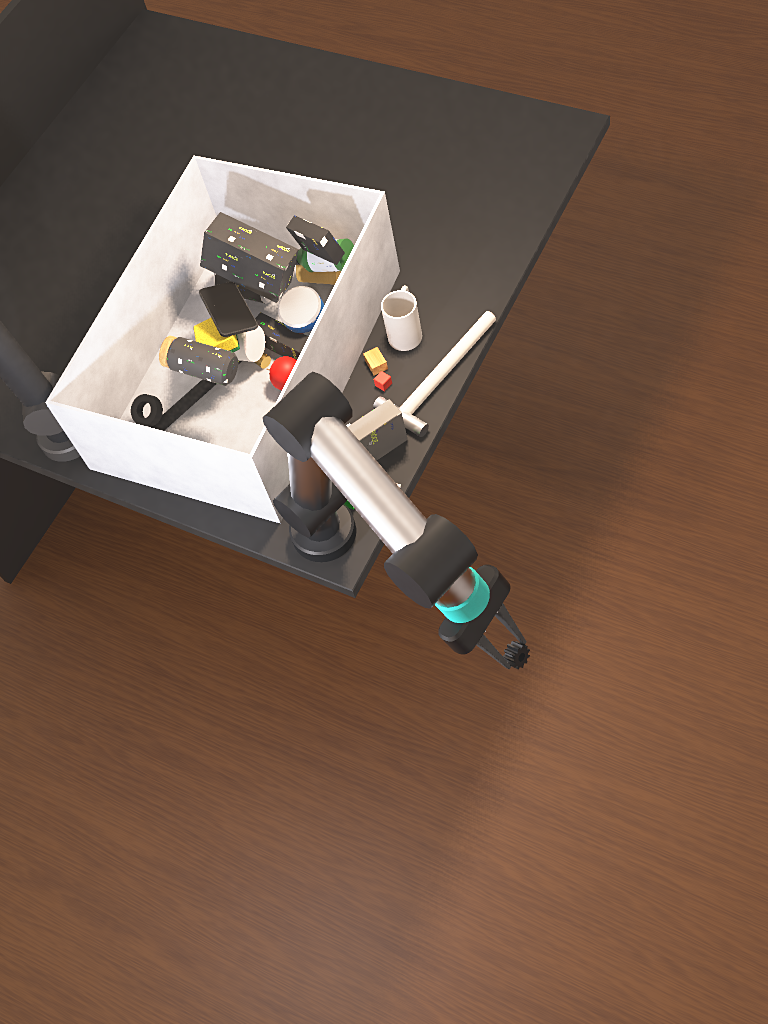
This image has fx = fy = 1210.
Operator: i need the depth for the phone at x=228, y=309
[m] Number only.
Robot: 2.2
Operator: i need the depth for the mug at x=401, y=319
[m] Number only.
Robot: 2.2
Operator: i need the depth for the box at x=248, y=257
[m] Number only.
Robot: 2.2
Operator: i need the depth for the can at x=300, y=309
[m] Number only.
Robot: 2.3
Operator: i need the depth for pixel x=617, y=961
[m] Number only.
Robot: 2.6
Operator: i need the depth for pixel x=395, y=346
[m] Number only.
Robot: 2.3
